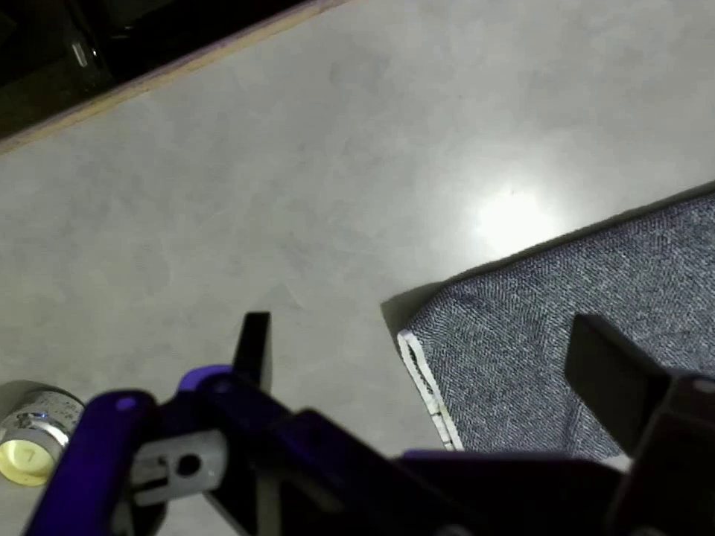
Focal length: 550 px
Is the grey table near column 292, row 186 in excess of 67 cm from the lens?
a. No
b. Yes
a
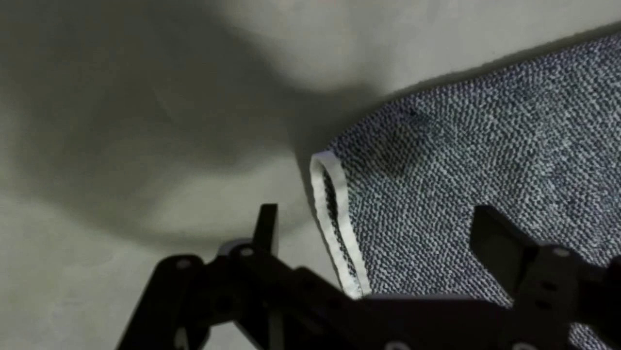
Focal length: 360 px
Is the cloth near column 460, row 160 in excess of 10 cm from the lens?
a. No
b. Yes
b
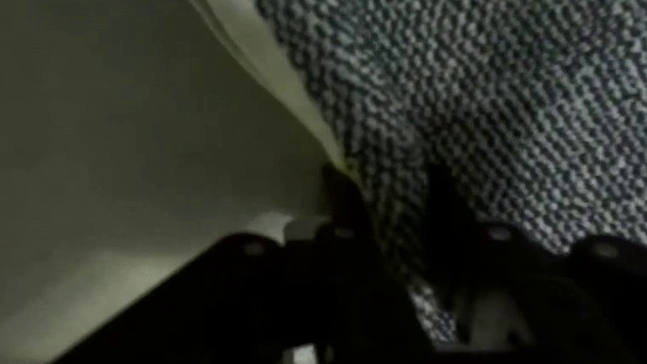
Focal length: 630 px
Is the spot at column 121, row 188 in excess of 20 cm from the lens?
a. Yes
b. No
b
